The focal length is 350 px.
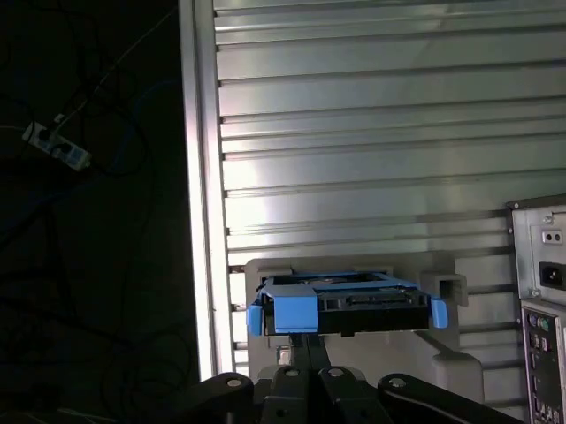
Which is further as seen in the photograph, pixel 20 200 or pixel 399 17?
pixel 20 200

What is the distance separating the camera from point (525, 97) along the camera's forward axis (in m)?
0.376

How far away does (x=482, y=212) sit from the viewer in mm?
370

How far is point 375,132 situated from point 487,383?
289 millimetres

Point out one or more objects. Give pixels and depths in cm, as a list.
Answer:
- disk (367, 303): 21.2 cm
- grey holder (447, 284): 34.1 cm
- ribbed metal desk (371, 132): 37.3 cm
- computer case (539, 309): 32.8 cm

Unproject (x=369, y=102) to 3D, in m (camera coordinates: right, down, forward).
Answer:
(0.093, -0.122, 0.375)

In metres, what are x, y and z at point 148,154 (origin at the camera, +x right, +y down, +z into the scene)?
(-0.462, -0.214, 1.194)

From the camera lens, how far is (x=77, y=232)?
1.174 meters

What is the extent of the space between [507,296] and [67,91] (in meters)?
1.383

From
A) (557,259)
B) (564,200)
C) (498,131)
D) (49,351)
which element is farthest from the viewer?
(49,351)

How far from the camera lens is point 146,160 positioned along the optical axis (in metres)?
1.193

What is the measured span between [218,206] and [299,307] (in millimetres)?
189

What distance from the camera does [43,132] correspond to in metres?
1.167

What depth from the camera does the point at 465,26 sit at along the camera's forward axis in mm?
379

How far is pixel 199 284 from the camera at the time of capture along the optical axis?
1.197ft

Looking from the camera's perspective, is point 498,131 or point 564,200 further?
point 498,131

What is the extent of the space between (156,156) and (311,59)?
943 millimetres

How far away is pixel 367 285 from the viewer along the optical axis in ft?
0.809
